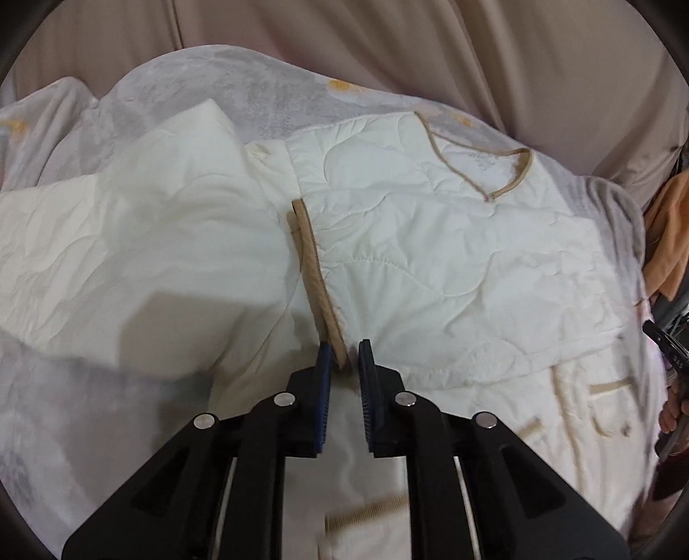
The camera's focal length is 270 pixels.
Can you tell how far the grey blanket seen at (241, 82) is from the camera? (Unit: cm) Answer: 25.0 cm
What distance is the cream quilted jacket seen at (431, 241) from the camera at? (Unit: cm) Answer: 18.5 cm
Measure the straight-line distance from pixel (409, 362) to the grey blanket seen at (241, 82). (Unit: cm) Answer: 35.6 cm
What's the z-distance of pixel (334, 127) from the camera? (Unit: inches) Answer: 9.1 in
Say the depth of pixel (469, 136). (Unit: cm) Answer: 32.4 cm
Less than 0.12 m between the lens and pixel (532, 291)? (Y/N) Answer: N
